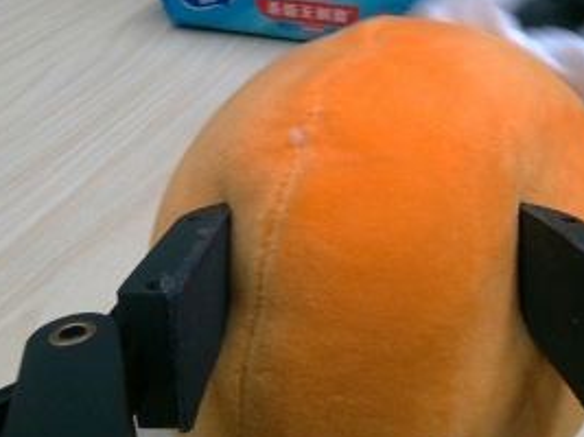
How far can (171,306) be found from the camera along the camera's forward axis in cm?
6.6

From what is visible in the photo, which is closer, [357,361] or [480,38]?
[357,361]

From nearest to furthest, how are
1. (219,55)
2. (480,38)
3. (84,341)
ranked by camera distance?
(84,341) → (480,38) → (219,55)

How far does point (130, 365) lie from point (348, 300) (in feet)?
0.104

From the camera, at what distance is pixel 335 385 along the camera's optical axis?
73 mm

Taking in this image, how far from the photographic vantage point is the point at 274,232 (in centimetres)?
7.7

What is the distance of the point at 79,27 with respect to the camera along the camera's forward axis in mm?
316

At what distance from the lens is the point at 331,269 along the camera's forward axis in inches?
2.88

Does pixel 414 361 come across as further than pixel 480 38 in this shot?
No

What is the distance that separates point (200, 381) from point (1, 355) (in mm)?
127

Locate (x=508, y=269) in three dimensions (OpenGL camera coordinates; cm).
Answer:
(3.7, -0.9, -7.9)

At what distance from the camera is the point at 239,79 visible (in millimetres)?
271

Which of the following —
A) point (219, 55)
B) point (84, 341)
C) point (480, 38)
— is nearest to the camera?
point (84, 341)

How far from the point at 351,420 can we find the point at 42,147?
220 millimetres

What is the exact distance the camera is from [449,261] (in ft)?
0.238

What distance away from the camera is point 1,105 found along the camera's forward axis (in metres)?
0.261

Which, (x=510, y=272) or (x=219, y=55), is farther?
(x=219, y=55)

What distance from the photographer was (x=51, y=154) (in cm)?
23.4

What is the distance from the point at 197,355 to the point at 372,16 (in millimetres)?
243

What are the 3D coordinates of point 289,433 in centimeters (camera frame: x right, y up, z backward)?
(0.0, -3.3, -7.4)

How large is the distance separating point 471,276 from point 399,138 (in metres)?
0.025

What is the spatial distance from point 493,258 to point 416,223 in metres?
0.015

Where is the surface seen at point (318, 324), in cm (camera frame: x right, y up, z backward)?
(0.4, -1.6, -7.4)
